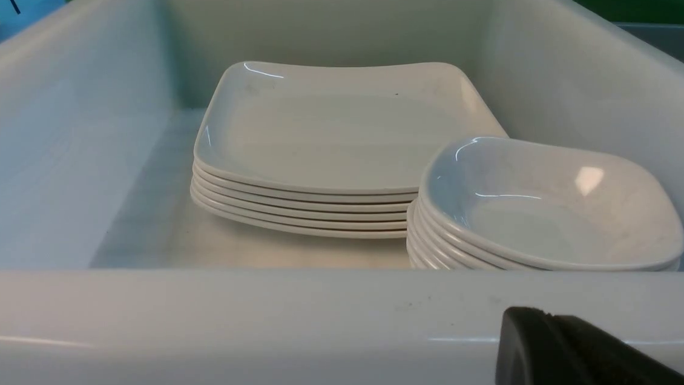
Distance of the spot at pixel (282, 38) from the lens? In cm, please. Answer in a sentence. The distance from the camera to the spot at pixel (282, 38) is 57.1 centimeters.
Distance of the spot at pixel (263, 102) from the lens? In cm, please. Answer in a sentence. The distance from the camera to the spot at pixel (263, 102) is 50.1 centimeters.
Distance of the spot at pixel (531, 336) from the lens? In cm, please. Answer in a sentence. The distance from the camera to the spot at pixel (531, 336) is 9.9 centimeters.
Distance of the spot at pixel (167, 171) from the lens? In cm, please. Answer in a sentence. The distance from the camera to the spot at pixel (167, 171) is 47.8 centimeters.
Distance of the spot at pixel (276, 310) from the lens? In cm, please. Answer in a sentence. The distance from the camera to the spot at pixel (276, 310) is 13.8 centimeters.
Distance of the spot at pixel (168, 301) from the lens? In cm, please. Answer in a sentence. The distance from the camera to the spot at pixel (168, 301) is 14.1 centimeters.
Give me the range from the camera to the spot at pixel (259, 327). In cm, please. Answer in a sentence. The spot at pixel (259, 327) has a depth from the camera of 13.5 centimeters.
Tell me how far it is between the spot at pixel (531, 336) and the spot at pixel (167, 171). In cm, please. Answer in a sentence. The 3D distance between the spot at pixel (531, 336) and the spot at pixel (167, 171) comes to 42.5 centimeters.
